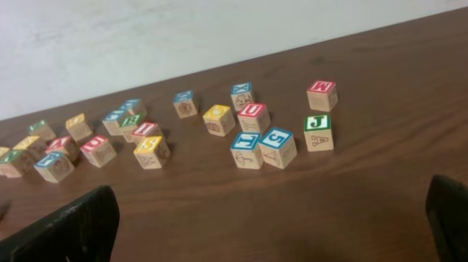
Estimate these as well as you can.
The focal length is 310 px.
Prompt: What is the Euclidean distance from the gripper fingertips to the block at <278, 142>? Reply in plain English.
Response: The fingertips are 241 mm from the block at <278, 142>.

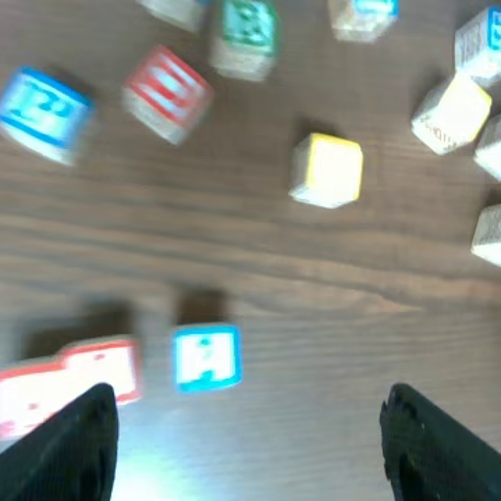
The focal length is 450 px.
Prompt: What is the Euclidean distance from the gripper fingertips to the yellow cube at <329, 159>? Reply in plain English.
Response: The fingertips are 179 mm from the yellow cube at <329, 159>.

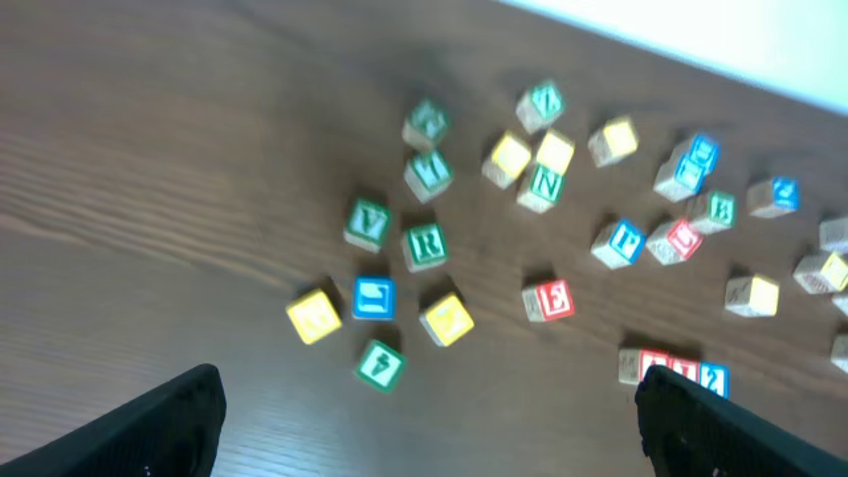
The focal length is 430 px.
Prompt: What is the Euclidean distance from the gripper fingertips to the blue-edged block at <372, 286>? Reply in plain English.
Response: The fingertips are 245 mm from the blue-edged block at <372, 286>.

